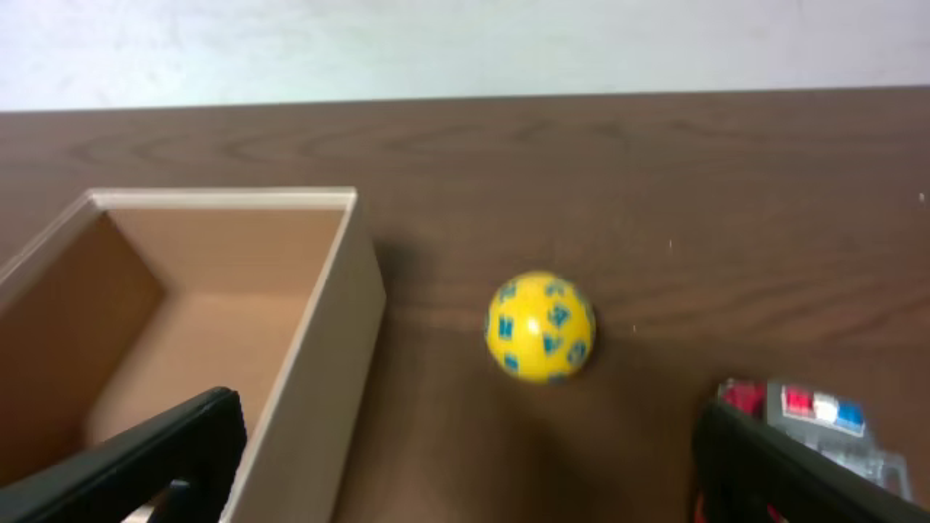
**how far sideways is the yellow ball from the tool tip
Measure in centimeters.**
right by 4.3

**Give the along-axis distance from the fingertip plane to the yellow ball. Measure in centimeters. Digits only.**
15.1

